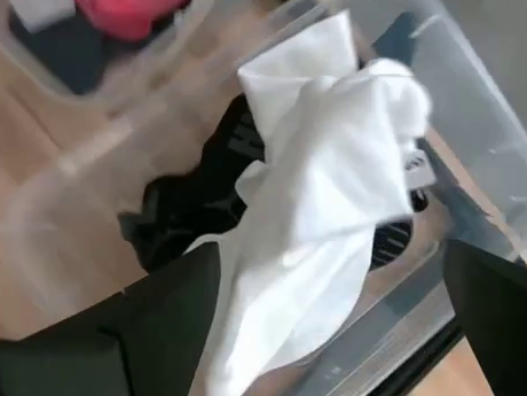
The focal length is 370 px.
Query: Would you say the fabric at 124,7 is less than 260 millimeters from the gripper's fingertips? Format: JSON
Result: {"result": true}
